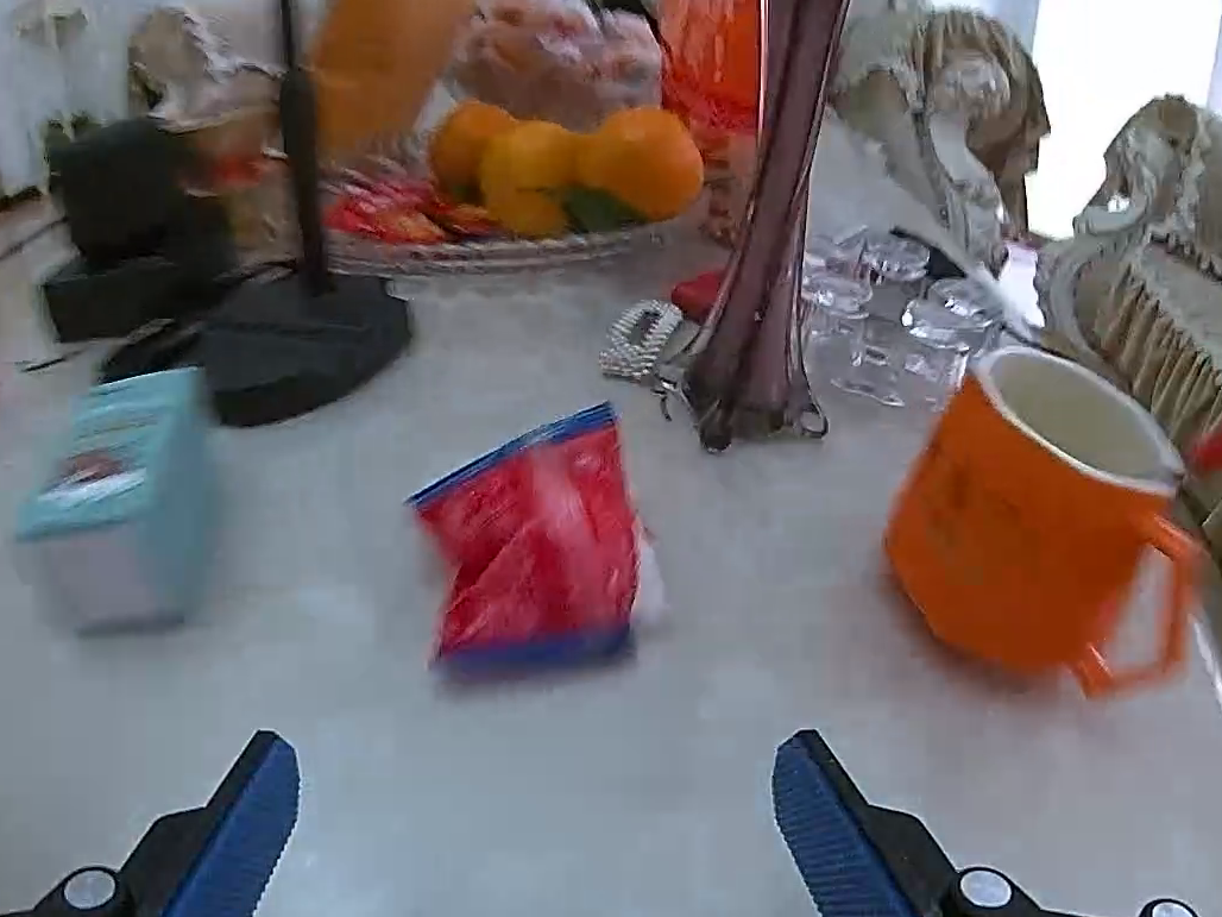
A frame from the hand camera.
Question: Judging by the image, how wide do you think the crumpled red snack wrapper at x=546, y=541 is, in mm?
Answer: 61 millimeters

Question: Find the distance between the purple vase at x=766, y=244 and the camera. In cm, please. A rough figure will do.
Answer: 26 centimeters

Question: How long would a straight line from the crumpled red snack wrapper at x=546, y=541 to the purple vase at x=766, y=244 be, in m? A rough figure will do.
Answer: 0.16 meters

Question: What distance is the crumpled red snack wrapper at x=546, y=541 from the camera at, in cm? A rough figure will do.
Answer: 21 centimeters

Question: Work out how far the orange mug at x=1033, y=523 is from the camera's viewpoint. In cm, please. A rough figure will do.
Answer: 17 centimeters

